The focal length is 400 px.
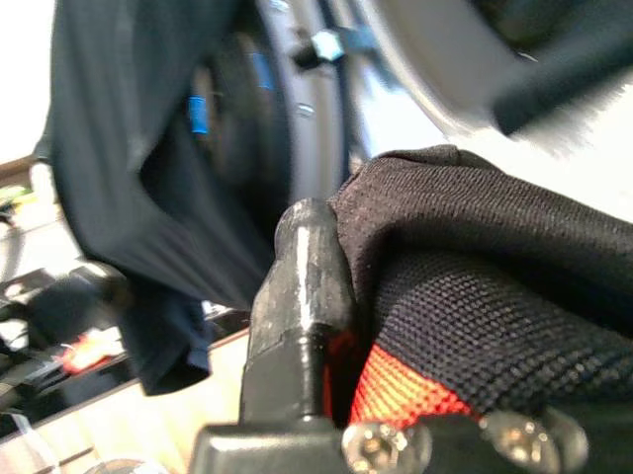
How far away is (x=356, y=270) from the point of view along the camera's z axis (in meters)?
0.06

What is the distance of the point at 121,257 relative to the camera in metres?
0.46

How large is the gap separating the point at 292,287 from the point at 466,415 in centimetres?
3.3

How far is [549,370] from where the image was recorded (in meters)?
0.06

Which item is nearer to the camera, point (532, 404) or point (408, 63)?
point (532, 404)

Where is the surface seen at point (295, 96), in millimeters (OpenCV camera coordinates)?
(-17, -107, 319)

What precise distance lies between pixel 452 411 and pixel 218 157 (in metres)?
0.28

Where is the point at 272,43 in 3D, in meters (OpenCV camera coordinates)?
(-0.034, -0.145, 0.308)

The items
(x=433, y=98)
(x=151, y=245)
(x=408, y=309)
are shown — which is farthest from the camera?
(x=151, y=245)

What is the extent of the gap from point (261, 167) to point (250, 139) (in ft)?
0.08

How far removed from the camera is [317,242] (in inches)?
2.64

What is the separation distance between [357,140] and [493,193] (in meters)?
0.26

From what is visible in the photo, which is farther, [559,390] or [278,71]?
[278,71]

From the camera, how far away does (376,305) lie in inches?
2.42

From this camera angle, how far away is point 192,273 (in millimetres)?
423

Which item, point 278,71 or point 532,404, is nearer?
point 532,404

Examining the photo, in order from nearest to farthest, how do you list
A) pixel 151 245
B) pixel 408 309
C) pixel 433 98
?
pixel 408 309
pixel 433 98
pixel 151 245

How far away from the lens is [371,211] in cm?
6.6

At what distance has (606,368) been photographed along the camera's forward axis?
2.44 inches

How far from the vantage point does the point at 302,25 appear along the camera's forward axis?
299mm

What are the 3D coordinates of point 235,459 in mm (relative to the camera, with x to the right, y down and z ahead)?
(-11, 32, 56)

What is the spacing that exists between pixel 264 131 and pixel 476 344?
291 millimetres

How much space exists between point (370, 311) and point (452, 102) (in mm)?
246
